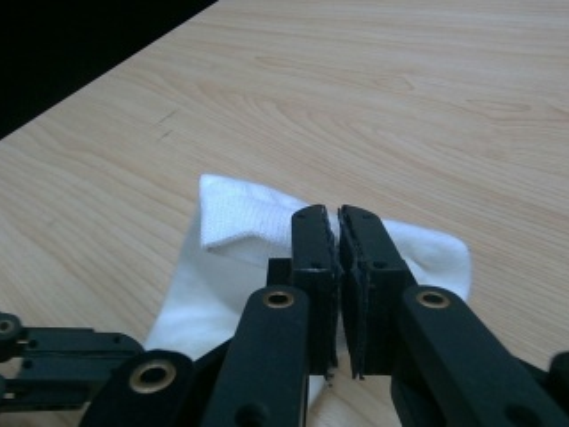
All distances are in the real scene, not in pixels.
**how far apart point 173,244 and point 464,123
Tell me briefly.**
About 0.184 m.

**how far apart point 54,262 and point 136,184
Tell me briefly.**
About 0.069 m.

**how far apart point 315,80 and point 500,321
Tell me briefly.**
About 0.218 m.

